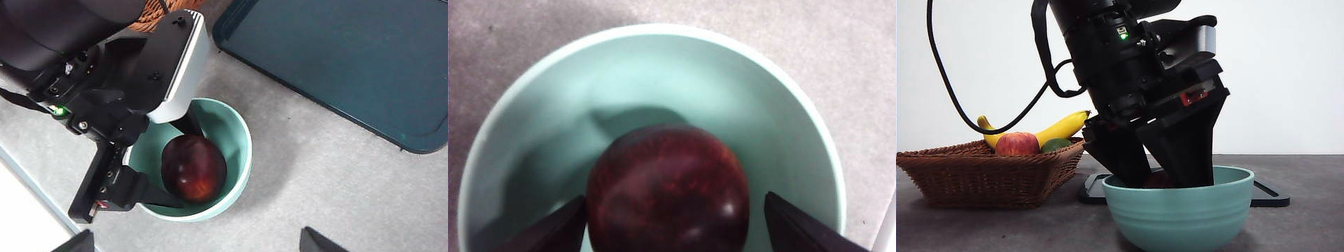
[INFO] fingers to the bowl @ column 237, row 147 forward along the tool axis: 22.1cm
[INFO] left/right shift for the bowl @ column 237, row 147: 3.8cm right
